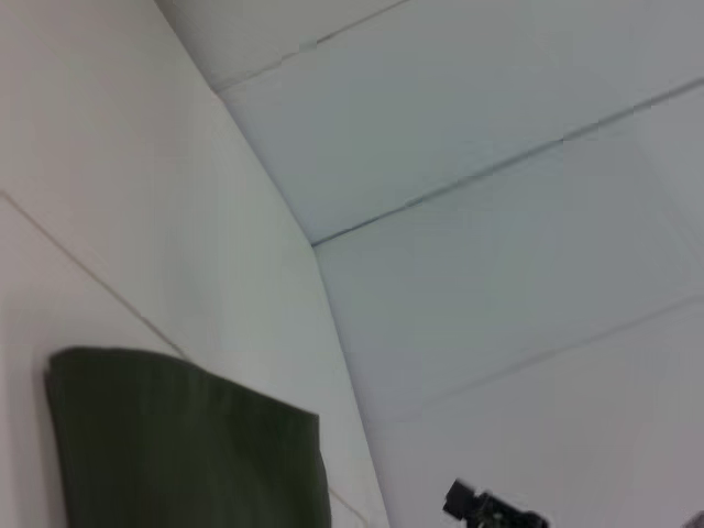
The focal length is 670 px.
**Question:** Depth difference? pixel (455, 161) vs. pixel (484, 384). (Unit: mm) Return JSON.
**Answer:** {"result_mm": 180}

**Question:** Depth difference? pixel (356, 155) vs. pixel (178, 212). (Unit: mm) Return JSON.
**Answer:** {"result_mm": 530}

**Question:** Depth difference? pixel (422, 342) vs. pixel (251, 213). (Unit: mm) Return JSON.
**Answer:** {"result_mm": 208}

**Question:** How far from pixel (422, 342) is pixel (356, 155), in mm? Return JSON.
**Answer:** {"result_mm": 334}

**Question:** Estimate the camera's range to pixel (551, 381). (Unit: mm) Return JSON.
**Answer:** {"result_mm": 978}

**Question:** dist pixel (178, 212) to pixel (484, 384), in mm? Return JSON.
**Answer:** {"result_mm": 588}

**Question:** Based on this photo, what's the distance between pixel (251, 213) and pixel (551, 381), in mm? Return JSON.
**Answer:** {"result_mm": 494}

